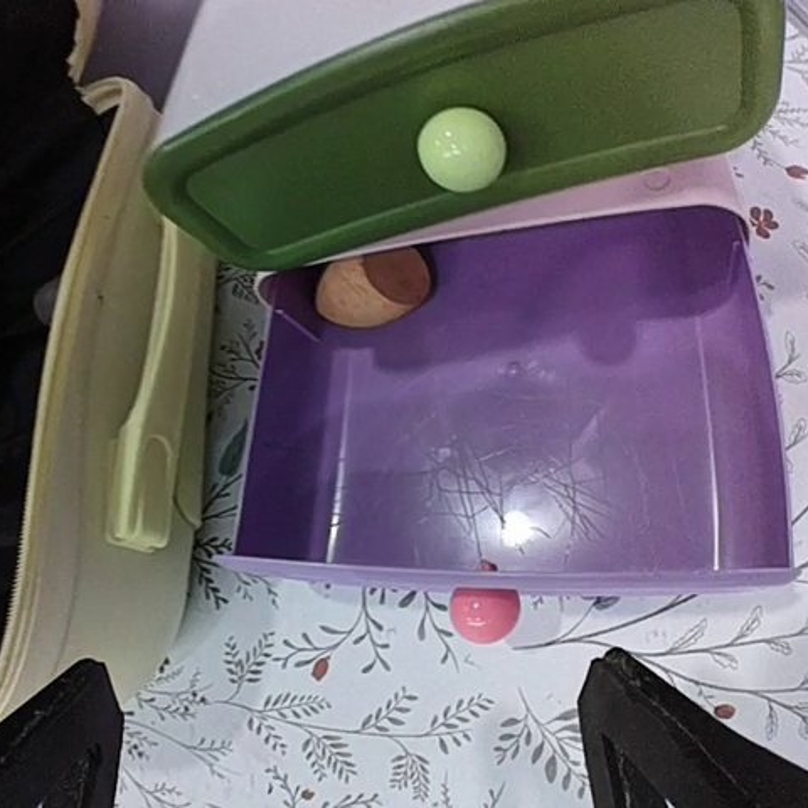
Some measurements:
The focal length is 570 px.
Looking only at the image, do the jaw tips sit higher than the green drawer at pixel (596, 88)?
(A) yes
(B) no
(B) no
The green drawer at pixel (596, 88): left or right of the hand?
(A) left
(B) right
(B) right
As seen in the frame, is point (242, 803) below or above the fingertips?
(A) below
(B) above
(A) below
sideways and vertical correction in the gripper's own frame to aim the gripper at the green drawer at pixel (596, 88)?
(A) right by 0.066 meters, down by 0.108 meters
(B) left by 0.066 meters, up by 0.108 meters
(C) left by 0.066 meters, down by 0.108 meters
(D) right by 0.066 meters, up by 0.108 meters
(D) right by 0.066 meters, up by 0.108 meters
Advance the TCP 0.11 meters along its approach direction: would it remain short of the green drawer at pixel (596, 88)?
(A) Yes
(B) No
(B) No
